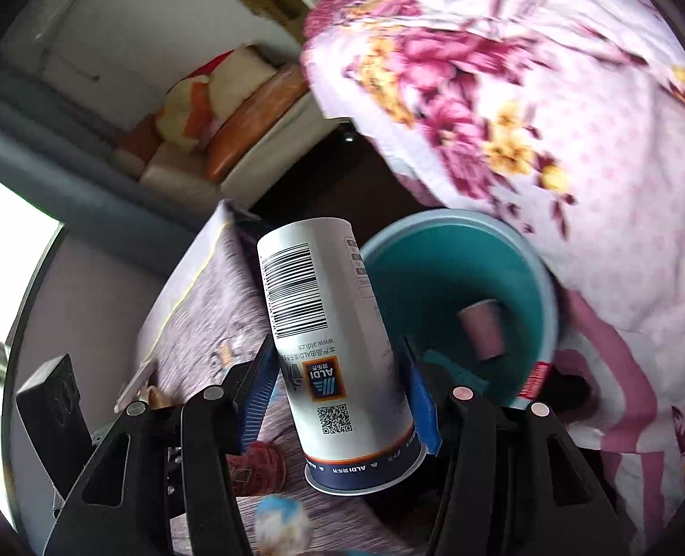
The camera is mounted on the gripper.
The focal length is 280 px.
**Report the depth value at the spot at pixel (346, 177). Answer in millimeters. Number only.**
1119

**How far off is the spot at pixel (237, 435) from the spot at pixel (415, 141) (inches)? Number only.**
13.2

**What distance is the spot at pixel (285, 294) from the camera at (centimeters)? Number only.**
10.6

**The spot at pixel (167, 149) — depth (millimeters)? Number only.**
1045

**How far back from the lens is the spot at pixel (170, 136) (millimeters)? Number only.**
1077

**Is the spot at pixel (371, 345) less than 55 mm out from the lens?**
No

